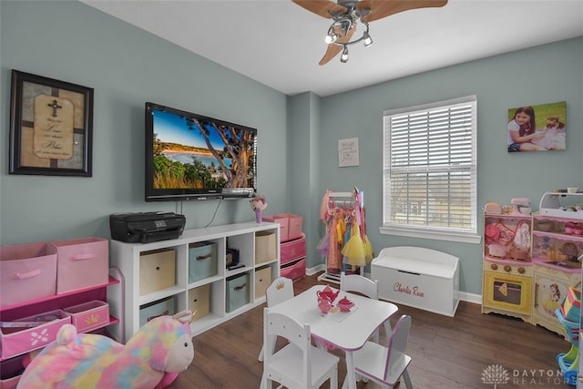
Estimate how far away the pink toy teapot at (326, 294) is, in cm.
167.3
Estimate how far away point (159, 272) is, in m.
2.148
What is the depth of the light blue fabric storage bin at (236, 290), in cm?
268.2
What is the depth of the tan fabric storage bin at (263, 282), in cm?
297.7
